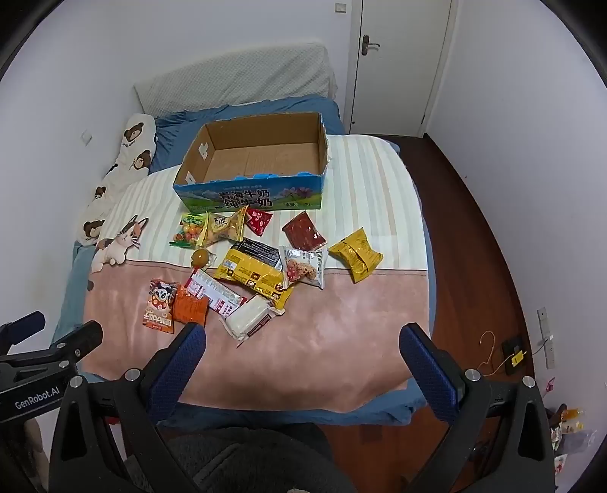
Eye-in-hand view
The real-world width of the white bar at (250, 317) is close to 5.2 centimeters.
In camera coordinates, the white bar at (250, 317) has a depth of 40.4 centimeters.
